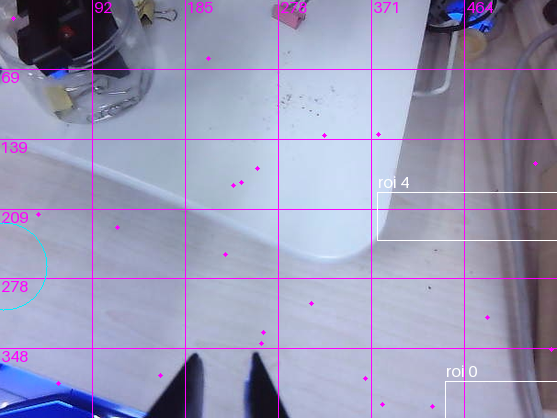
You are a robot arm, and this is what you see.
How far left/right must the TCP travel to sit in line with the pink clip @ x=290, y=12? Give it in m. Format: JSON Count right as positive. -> {"right_m": 0.022}
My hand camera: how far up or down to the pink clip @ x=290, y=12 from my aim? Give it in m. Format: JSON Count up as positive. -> {"up_m": 0.027}
